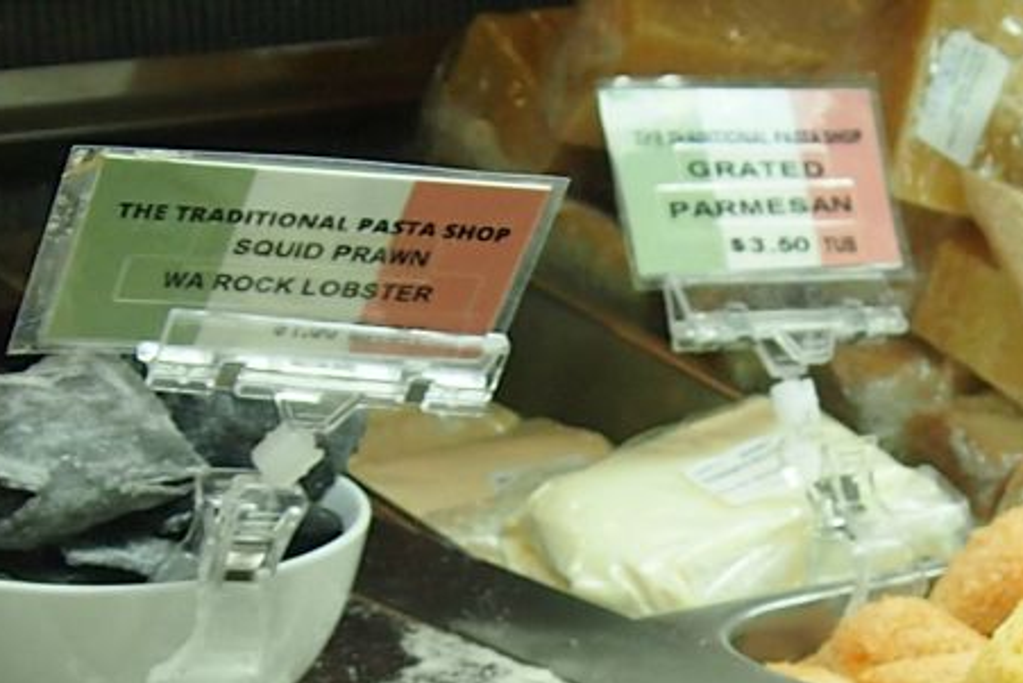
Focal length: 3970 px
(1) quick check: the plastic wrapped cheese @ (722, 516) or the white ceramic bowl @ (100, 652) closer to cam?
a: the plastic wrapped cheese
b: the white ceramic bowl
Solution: b
